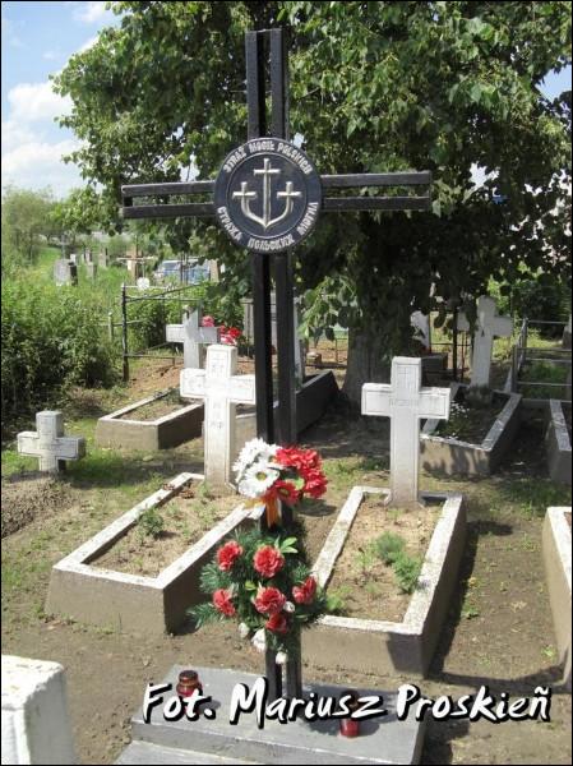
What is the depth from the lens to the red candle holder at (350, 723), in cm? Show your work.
Edge pixels: (350, 689), (350, 738)
Physical size across the view ≈ 14.4 cm
Size in the image = 738 − 689 = 49 px
Focal length ≈ 830 px
Depth = focal length × physical size / size in the image = 830 × 14.4 / 49 = 243.9 cm
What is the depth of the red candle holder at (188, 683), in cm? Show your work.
Edge pixels: (188, 669), (188, 696)
Physical size across the view ≈ 8.7 cm
Size in the image = 696 − 669 = 27 px
Depth = focal length × physical size / size in the image = 830 × 8.7 / 27 = 267.4 cm
